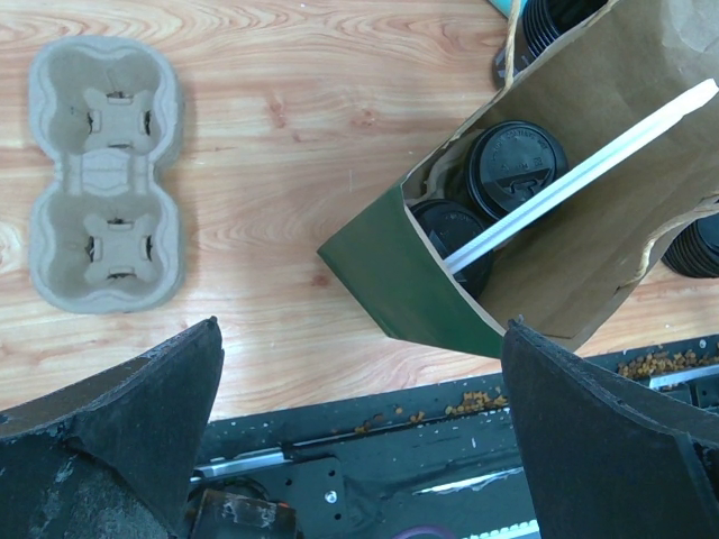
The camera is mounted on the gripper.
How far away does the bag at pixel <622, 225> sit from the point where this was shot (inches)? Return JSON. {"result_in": 11.9}
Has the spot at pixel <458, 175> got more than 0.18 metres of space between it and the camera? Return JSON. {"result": true}
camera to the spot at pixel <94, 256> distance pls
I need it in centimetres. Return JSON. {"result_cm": 39.9}
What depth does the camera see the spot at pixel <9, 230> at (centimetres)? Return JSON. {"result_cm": 41.9}
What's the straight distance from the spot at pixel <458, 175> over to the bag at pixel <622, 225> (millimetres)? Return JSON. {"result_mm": 146}
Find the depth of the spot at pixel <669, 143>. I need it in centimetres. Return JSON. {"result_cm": 32.3}
